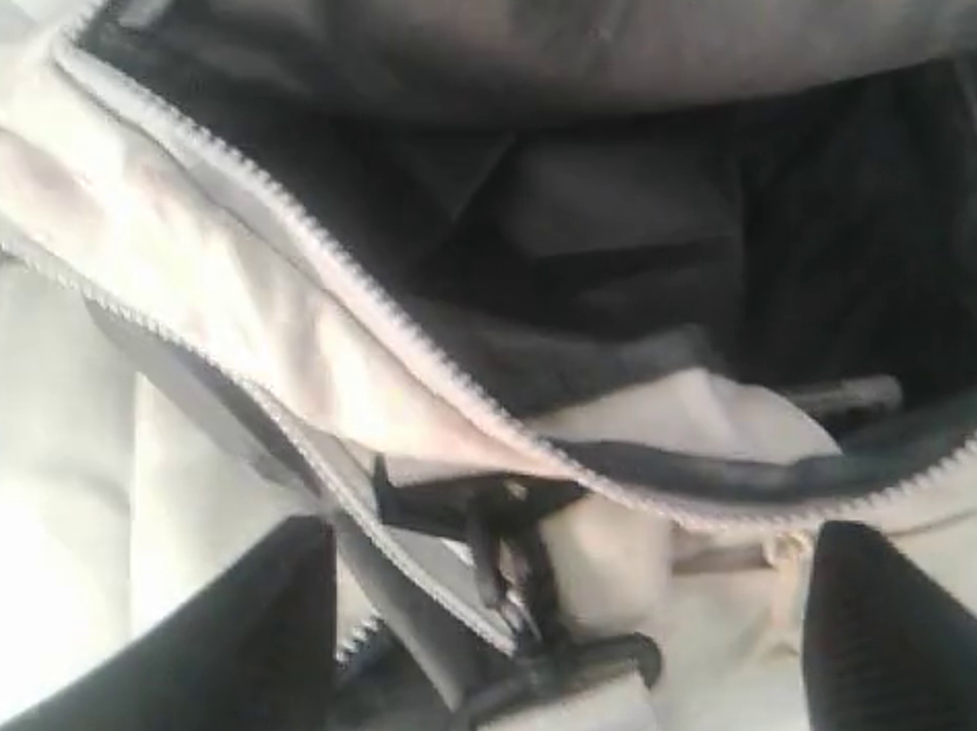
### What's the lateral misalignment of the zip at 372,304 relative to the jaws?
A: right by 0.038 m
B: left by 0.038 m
B: left by 0.038 m

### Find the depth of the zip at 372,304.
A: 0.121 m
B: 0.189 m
B: 0.189 m

